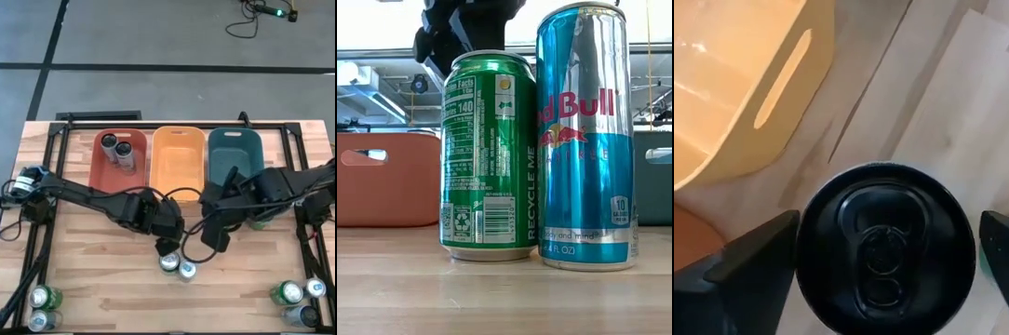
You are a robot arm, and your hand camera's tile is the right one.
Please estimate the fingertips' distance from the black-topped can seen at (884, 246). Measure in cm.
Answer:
The gap is 2.0 cm.
